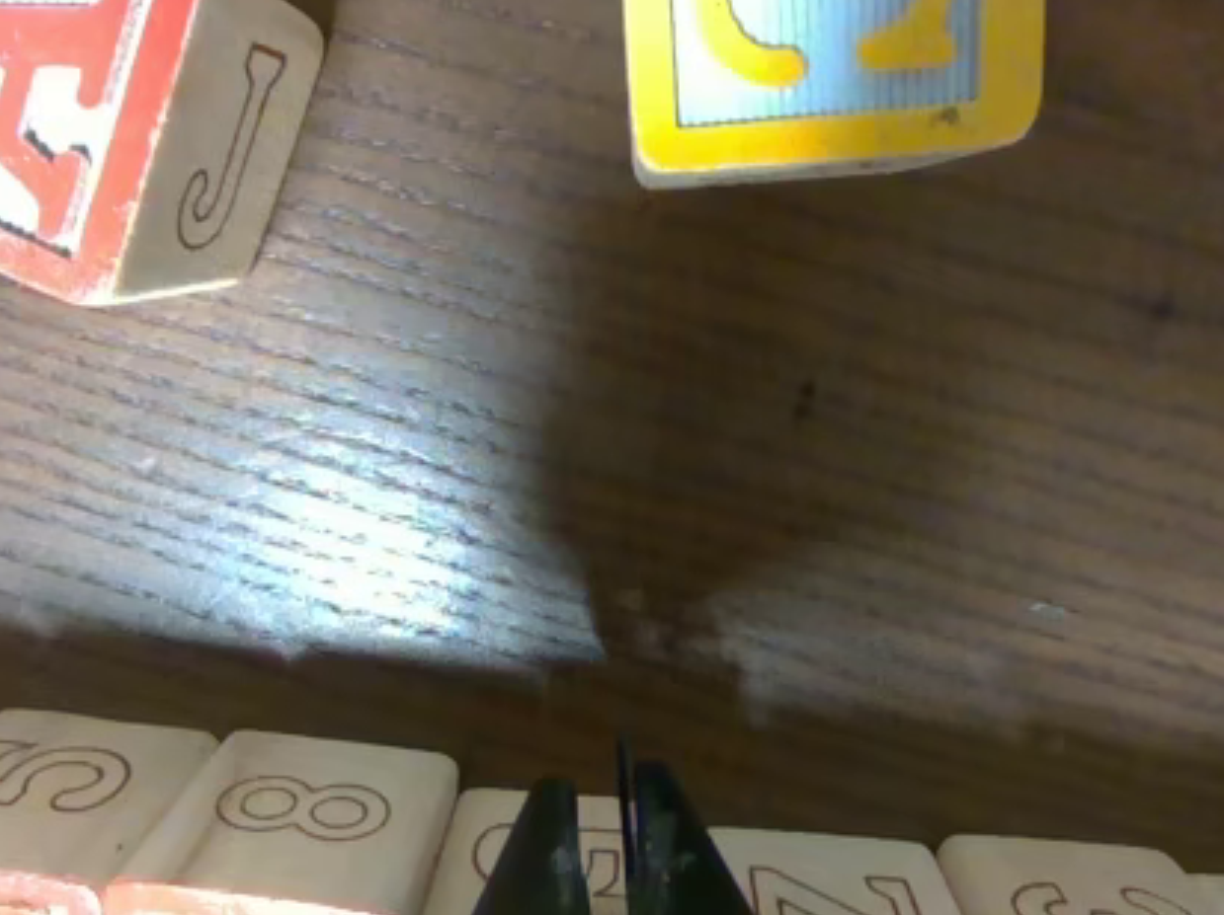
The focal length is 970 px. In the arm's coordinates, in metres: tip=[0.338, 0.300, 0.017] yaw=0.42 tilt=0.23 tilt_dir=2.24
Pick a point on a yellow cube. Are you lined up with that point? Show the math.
Yellow cube: at (810, 75)
Going straight down, the gripper lands at: (591, 742)
Error right in the image ~ 0.018 m
Error up in the image ~ 0.070 m
Image right, in the arm's axes = (cos(yaw), sin(yaw)) = (cos(0.42), sin(0.42)) = (0.913, 0.408)
Image up, in the arm's axes = (-sin(yaw), cos(yaw)) = (-0.408, 0.913)
Move = error right * image right + error up * image up = 0.018 * (0.913, 0.408) + 0.070 * (-0.408, 0.913) = (-0.012, 0.071) m
Goal = tip + move = (0.338, 0.300) + (-0.012, 0.071) = (0.326, 0.371) m
Distance to move = sqrt((-0.012)**2 + 0.071**2) = 0.072 m
Lined up (within 0.02 m)? 0.072 >= 0.02, so no
